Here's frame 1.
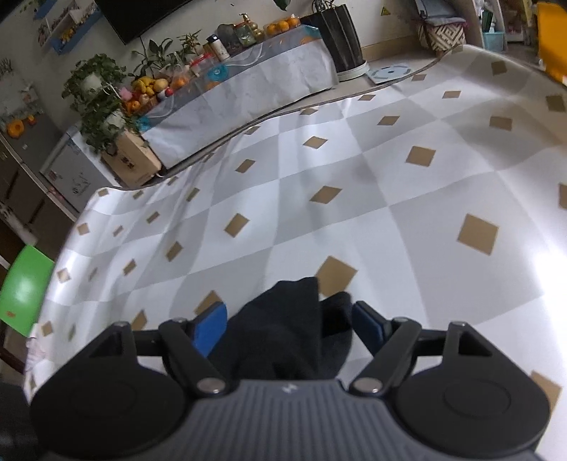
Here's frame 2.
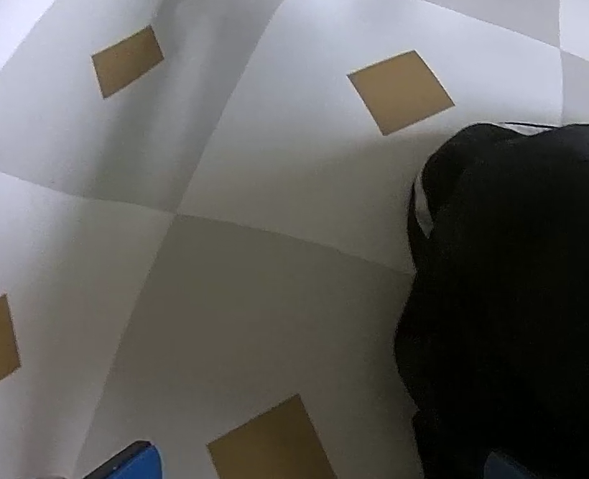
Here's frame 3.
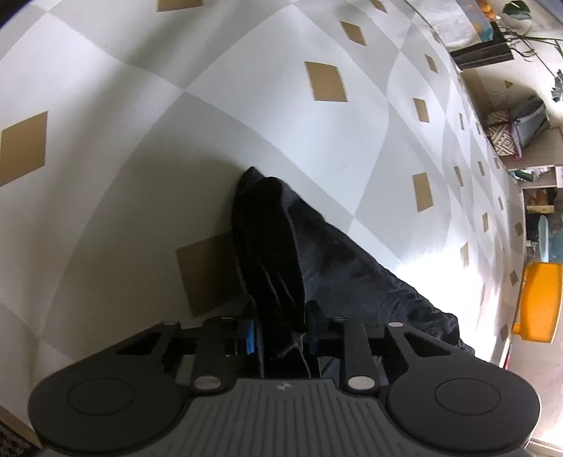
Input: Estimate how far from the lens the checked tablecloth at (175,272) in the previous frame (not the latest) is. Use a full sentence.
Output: In camera coordinates, the checked tablecloth at (175,272) in the previous frame (not the latest) has a depth of 23.8 centimeters.
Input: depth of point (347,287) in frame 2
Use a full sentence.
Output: The depth at point (347,287) in frame 2 is 22.2 centimeters.
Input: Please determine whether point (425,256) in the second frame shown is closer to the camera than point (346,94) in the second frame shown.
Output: Yes
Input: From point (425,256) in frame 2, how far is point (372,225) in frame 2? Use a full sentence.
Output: A straight line from point (425,256) in frame 2 to point (372,225) in frame 2 would be 4.8 centimeters long.
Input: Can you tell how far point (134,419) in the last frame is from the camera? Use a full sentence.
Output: Seen from the camera, point (134,419) in the last frame lies at a depth of 4.3 centimeters.
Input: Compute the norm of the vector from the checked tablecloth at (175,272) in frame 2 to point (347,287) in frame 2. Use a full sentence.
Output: Taking depth into account, the checked tablecloth at (175,272) in frame 2 and point (347,287) in frame 2 are 7.8 centimeters apart.
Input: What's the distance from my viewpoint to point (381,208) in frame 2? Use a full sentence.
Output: The z-distance from the camera to point (381,208) in frame 2 is 23.6 centimeters.
